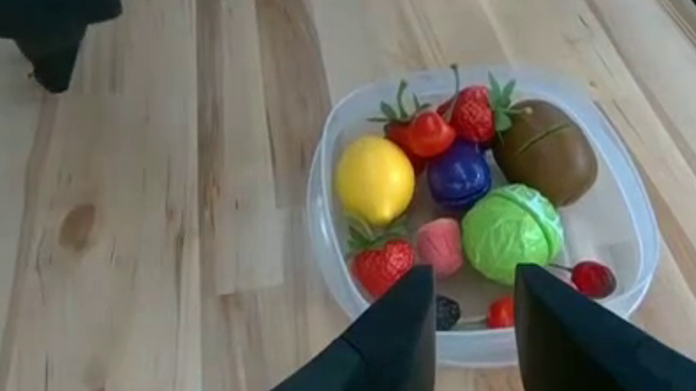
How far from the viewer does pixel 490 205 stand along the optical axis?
0.289 meters

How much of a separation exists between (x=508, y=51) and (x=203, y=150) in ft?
0.759

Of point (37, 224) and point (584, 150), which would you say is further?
point (37, 224)

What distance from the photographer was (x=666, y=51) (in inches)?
16.58

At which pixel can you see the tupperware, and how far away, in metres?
(615, 206), 0.335 metres

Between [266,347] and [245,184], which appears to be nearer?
[266,347]

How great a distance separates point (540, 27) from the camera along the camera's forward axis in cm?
44.1

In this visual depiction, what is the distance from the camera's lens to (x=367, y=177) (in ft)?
1.001

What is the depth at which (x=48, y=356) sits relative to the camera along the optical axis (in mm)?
298

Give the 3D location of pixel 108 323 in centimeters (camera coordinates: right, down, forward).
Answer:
(-11.9, 6.4, 30.7)

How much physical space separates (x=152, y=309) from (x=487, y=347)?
0.567ft

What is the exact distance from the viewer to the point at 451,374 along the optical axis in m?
0.282

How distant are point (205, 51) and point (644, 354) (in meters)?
0.407

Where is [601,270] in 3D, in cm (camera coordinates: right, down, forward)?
(13.7, 4.0, 29.3)

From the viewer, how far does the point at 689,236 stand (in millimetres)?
321

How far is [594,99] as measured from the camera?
39.2 cm

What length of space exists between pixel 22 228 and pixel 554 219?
0.291 m

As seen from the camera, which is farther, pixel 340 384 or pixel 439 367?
pixel 439 367
